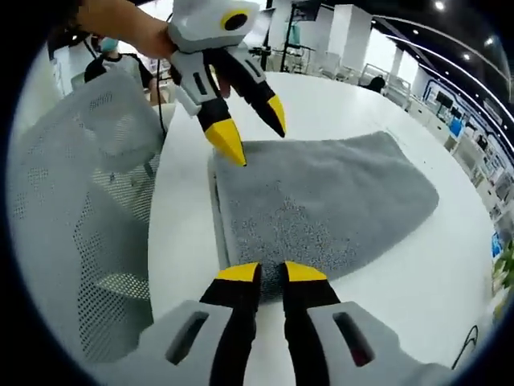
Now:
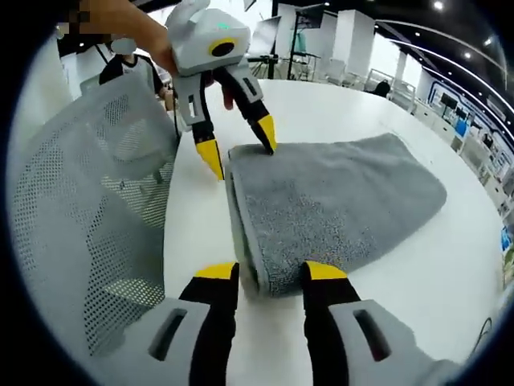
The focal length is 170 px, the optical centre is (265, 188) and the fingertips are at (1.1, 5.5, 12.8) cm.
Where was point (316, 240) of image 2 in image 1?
[299, 247]
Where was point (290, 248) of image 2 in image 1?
[270, 256]
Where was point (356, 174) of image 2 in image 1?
[344, 175]
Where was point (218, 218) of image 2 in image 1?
[201, 220]
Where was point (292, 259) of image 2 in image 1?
[272, 267]
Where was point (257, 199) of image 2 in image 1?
[239, 201]
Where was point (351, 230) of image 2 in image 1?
[335, 238]
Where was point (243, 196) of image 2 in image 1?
[226, 198]
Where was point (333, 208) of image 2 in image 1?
[318, 214]
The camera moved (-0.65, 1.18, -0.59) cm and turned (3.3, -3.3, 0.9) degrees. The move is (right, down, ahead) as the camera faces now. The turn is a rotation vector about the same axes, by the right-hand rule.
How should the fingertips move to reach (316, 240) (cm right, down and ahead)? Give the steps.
Match in image 1: (299, 247)
Lens distortion: small
Corrected for the turn = (299, 247) rotated by (-3.3, 3.3, -0.9) degrees = (311, 258)
Disparity in y = 258 - 240 = 18 px
Pixels from centre = 258 - 188 = 70 px
Depth = (focal length * move down - pixels from centre * move ahead) / disparity = (170 * 1.18 - 70 * (-0.59)) / 18 = (200.6 - (-41.3)) / 18 = 241.9 / 18 = 13.4 cm
Right of the camera: about 4.3 cm
Down from the camera: about 4.4 cm
Offset = (right, down, depth) - fingertips = (4.3, 4.4, 13.4) - (1.1, 5.5, 12.8) = (3.2, -1.1, 0.6) cm
If I closed now, would that point be between the fingertips? maybe
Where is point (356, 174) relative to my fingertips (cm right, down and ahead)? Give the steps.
Match in image 1: (344, 175)
Lens distortion: small
Corrected for the turn = (344, 175) rotated by (-3.3, 3.3, -0.9) degrees = (356, 183)
Disparity in y = 183 - 174 = 9 px, too small to triangulate
Depth by eye: about 21.2 cm
Right of the camera: about 12.6 cm
Down from the camera: about -1.9 cm
Offset = (right, down, depth) - fingertips = (12.6, -1.9, 21.2) - (1.1, 5.5, 12.8) = (11.5, -7.4, 8.4) cm
If I closed now, would that point be between the fingertips? no
